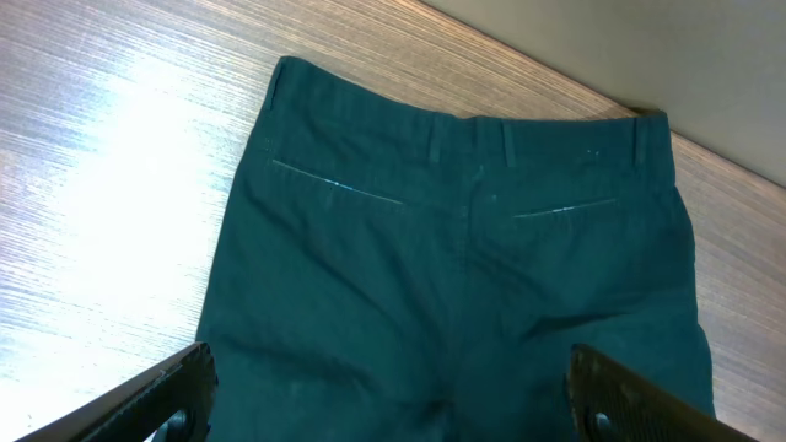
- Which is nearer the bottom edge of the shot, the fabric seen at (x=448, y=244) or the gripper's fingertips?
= the gripper's fingertips
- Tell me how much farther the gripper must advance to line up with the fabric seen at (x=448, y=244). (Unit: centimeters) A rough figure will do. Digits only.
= 28
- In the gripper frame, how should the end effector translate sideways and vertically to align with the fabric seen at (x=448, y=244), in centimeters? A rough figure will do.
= right 5, down 12
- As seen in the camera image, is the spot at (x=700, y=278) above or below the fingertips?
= above
